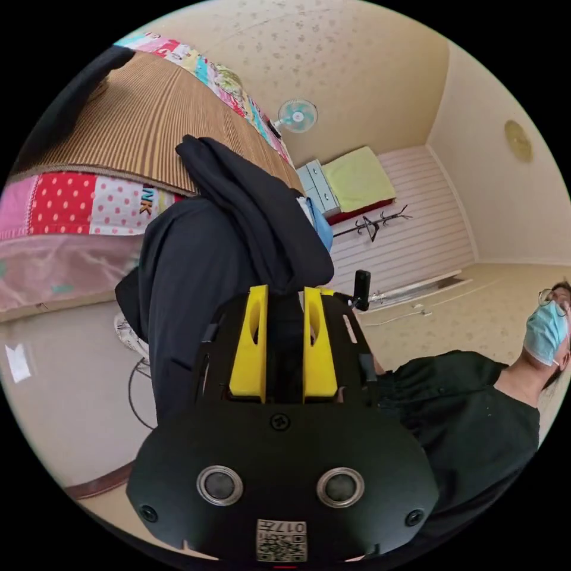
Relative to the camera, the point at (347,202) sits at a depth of 84.0 in.
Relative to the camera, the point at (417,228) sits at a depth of 80.3 in.
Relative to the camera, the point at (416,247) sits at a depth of 82.9 in.
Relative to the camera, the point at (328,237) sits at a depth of 36.2 in.
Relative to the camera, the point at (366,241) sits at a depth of 94.0 in.
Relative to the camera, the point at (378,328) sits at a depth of 48.1 in.
